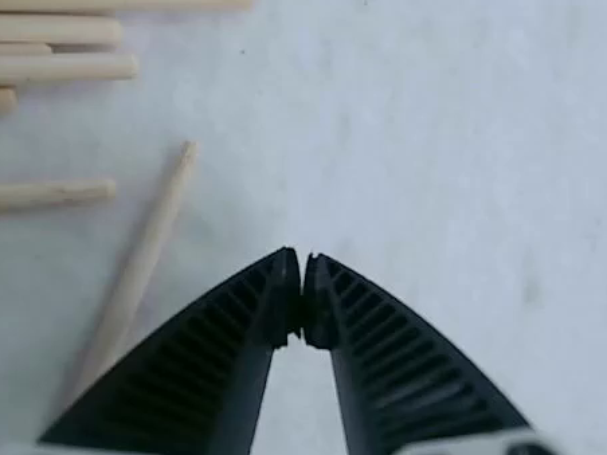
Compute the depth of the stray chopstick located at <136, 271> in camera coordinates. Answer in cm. Approx. 15.0 cm.
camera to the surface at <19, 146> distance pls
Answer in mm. Approx. 142 mm.
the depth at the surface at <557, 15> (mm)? Approx. 192 mm.
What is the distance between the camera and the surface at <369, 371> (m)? Approx. 0.099 m.
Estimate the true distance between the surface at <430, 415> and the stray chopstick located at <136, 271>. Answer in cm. Approx. 8.6 cm.
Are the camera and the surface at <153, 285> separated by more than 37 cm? No.
